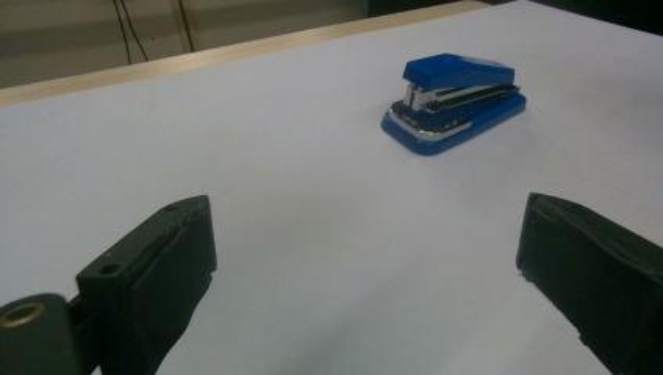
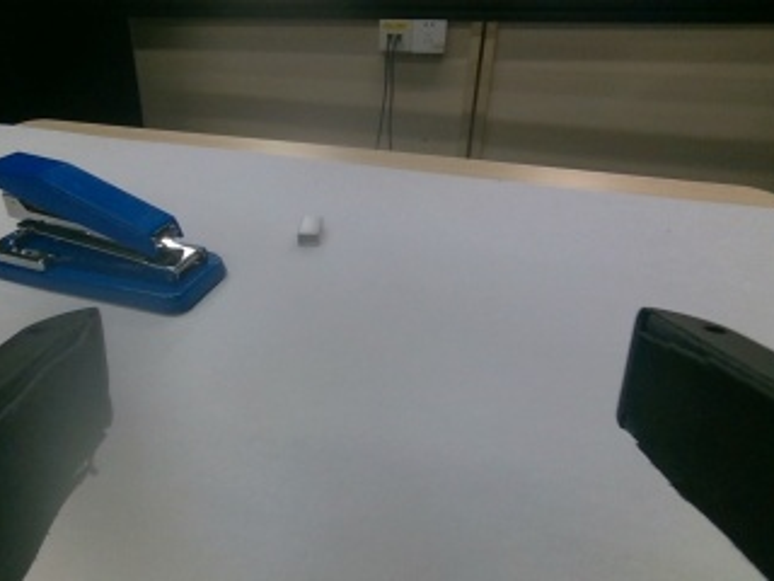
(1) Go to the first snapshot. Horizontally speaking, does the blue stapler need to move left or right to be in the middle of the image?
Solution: Left
